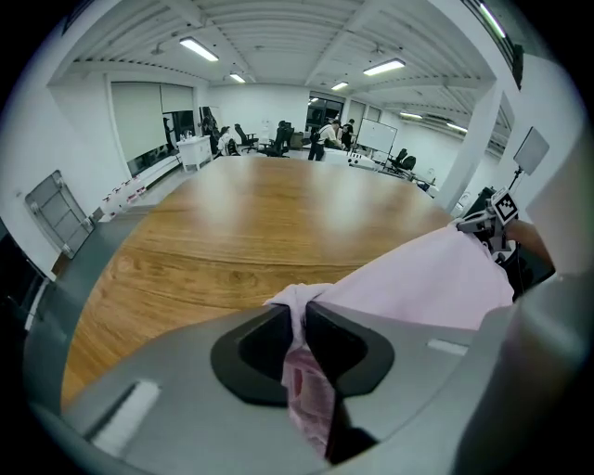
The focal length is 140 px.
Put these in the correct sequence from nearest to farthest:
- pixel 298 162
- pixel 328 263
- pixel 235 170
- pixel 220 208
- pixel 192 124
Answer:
pixel 328 263
pixel 220 208
pixel 235 170
pixel 298 162
pixel 192 124

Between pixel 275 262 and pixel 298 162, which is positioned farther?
pixel 298 162

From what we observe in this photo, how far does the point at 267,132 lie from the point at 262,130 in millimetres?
263

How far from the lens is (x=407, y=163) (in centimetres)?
418.8

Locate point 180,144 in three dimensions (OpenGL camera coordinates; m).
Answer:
(-2.818, 2.246, -2.514)

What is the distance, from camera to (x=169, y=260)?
15.6 cm

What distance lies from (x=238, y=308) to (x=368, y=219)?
0.915 feet

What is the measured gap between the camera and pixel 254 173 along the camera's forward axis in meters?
0.394

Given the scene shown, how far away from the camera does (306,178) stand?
15.65 inches

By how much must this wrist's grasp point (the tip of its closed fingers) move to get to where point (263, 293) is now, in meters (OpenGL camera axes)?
(-0.043, -0.011, -0.035)

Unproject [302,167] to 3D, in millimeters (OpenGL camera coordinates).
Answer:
(27, 244, -476)

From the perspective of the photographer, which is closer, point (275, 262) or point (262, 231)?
point (275, 262)

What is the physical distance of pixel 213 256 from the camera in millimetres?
173

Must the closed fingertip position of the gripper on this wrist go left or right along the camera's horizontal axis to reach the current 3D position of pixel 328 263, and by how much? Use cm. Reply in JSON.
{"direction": "right", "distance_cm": 3.7}

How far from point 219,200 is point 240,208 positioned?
6.1cm

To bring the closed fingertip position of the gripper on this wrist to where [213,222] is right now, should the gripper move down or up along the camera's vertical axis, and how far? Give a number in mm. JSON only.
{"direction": "up", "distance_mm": 75}

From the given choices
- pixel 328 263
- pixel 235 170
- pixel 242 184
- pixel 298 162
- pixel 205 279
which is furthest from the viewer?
pixel 298 162

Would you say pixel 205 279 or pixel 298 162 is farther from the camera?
pixel 298 162

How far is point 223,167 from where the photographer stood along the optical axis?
430 mm

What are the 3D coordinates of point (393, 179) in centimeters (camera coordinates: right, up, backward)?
(46.9, 26.4, -56.1)

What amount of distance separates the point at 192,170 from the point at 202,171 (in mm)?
3927

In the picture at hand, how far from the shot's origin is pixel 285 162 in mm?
501

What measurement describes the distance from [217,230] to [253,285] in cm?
11.5

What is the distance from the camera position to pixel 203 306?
0.124 m

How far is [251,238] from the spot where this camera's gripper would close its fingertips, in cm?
12.7

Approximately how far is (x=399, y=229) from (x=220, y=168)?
0.554 m

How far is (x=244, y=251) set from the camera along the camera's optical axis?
185 millimetres
